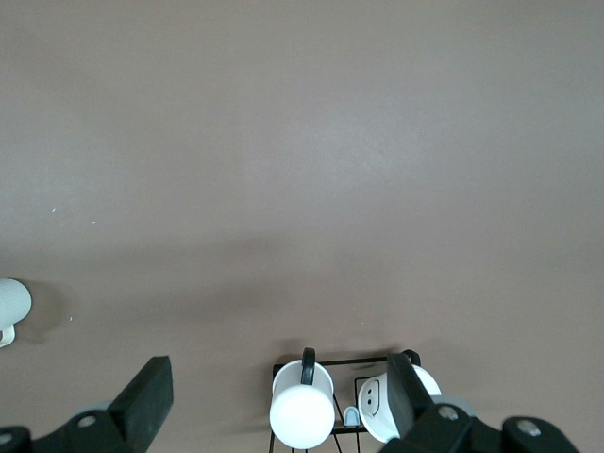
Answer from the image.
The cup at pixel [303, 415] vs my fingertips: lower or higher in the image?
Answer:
The cup at pixel [303, 415] is lower in the image.
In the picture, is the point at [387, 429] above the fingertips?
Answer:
No.
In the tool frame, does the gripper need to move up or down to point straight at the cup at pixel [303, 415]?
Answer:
For pointing at the cup at pixel [303, 415], the required vertical shift in the end effector's frame is down.
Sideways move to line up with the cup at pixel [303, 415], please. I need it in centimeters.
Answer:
1.2 cm right to line up with the cup at pixel [303, 415].
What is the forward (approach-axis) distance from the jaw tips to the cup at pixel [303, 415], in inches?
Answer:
Something like 11.4 in.
